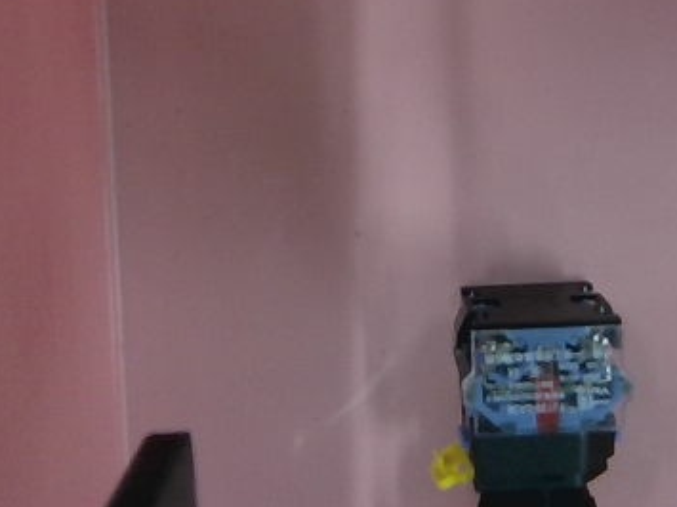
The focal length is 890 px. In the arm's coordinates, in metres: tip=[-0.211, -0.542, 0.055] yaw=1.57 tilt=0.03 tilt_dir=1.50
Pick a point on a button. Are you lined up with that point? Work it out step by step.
Button: pixel (538, 424)
Where the gripper would land: (434, 344)
Offset right in the image ≈ 0.020 m
Offset up in the image ≈ -0.006 m
Image right, in the arm's axes = (cos(yaw), sin(yaw)) = (cos(1.57), sin(1.57)) = (0.001, 1.000)
Image up, in the arm's axes = (-sin(yaw), cos(yaw)) = (-1.000, 0.001)
Move = offset right × image right + offset up × image up = 0.020 × (0.001, 1.000) + (-0.006) × (-1.000, 0.001) = (0.006, 0.020) m
Target = tip + move = (-0.211, -0.542) + (0.006, 0.020) = (-0.205, -0.522) m
Distance to move = √(0.006² + 0.020²) = 0.021 m
Lined up (within 0.02 m)? 0.021 ≥ 0.02, so no
